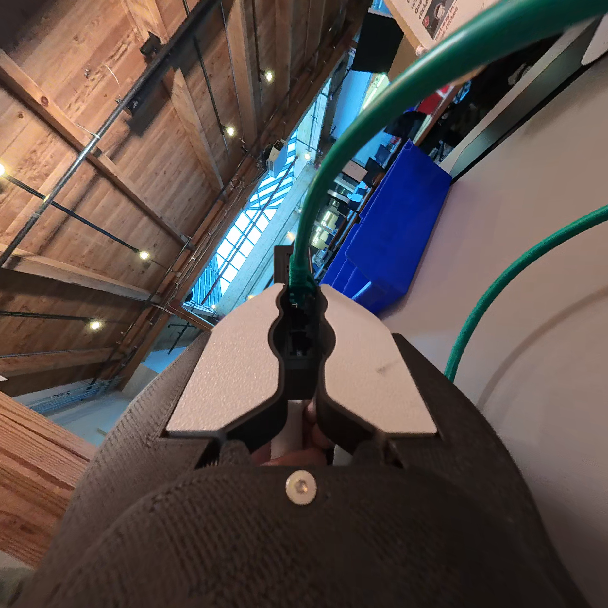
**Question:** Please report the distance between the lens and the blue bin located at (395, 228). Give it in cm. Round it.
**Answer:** Approximately 39 cm

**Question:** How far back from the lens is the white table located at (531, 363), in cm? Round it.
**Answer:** Approximately 14 cm

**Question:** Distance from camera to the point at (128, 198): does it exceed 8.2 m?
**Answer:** No

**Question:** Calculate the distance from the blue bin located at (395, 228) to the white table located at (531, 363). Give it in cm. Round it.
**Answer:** Approximately 29 cm

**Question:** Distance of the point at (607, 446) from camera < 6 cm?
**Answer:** No

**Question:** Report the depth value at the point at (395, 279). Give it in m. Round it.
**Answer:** Approximately 0.36 m

